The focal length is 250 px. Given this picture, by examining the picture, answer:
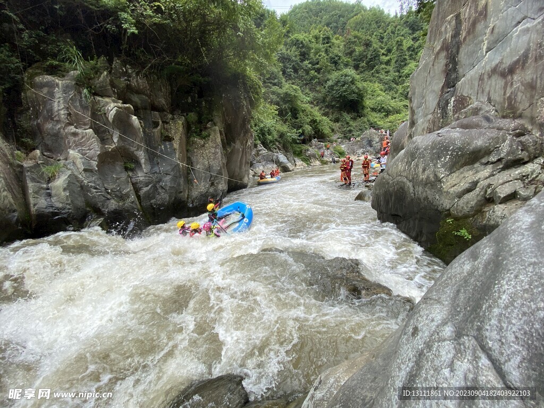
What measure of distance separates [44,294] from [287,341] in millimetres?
3841

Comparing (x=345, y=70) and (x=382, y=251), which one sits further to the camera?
(x=345, y=70)

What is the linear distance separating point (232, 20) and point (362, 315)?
8.90 meters

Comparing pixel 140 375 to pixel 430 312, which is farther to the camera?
pixel 140 375

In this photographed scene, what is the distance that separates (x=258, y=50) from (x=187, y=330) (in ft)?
30.8

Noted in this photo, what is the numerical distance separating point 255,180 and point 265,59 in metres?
7.83

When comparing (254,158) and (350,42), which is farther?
(350,42)

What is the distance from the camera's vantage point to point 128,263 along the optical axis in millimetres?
4941

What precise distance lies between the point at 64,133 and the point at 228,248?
495cm

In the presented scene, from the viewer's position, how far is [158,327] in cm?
329

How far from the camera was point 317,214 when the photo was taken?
7.95 meters

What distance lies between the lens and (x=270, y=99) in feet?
86.8

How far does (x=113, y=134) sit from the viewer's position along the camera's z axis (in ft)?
21.9

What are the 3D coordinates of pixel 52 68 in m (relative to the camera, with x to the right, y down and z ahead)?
(-5.60, -3.45, 6.41)

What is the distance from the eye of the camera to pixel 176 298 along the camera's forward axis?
12.6 ft

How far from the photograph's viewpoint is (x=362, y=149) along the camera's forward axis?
2727cm

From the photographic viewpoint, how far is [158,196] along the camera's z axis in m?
7.44

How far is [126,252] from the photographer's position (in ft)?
18.0

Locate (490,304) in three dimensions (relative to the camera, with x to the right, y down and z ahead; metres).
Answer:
(1.01, 0.46, 1.16)

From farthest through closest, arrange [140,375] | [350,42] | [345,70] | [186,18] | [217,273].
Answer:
[350,42], [345,70], [186,18], [217,273], [140,375]

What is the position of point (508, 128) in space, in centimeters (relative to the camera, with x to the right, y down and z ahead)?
(395, -127, 420)

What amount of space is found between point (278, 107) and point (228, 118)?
17.1 meters

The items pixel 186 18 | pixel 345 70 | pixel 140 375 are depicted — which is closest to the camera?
pixel 140 375
